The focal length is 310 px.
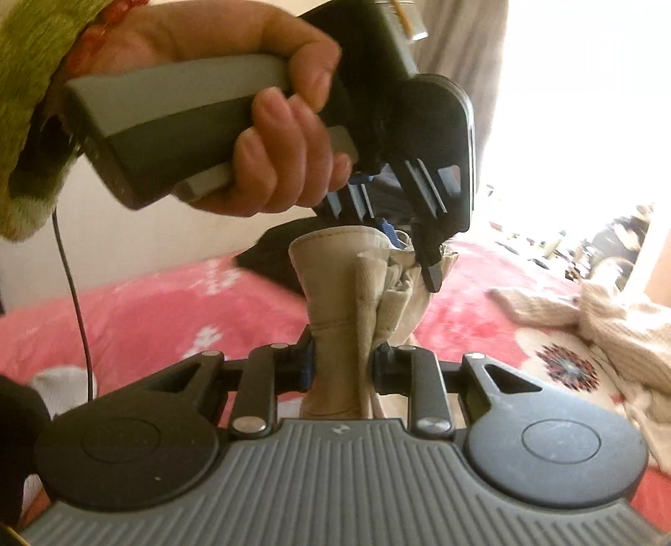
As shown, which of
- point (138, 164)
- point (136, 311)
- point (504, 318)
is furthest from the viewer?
point (504, 318)

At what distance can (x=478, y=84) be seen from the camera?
1.574 meters

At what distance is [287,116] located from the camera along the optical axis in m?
0.097

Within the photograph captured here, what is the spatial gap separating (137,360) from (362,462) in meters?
0.377

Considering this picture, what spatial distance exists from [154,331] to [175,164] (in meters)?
0.371

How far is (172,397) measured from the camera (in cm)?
6.2

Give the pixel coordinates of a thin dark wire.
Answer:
(75, 302)

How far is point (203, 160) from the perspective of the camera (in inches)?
3.52

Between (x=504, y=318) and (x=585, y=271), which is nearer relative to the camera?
(x=504, y=318)

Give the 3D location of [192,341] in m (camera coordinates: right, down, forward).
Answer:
(-0.194, 0.094, 0.371)

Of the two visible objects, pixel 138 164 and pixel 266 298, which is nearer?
pixel 138 164

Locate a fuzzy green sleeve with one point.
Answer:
(29, 84)

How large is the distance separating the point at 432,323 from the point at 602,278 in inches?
76.13

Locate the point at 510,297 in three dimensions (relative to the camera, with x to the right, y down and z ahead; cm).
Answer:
(34.8, 5.7, 57.9)

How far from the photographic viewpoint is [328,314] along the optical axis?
10.8 centimetres

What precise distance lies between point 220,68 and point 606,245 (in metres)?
2.364

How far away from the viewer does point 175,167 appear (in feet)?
0.272

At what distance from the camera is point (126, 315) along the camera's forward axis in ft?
1.248

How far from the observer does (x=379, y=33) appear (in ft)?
0.348
